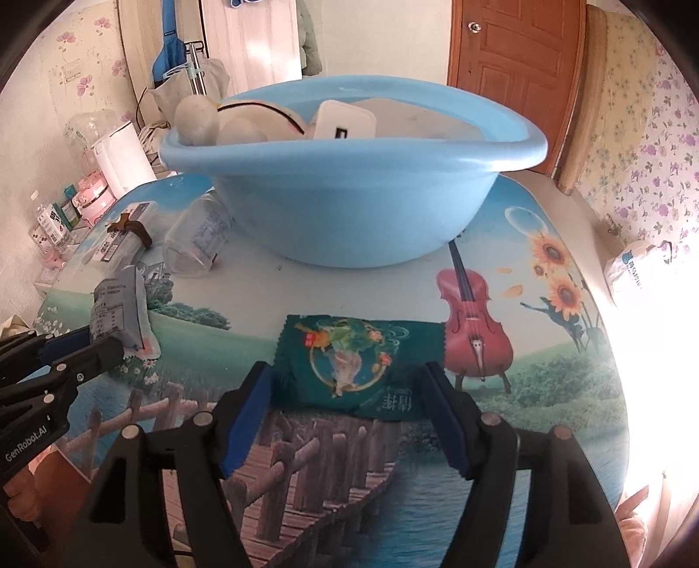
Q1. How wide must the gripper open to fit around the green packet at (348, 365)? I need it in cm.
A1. 6.9 centimetres

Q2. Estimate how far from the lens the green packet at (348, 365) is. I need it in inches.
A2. 5.1 inches

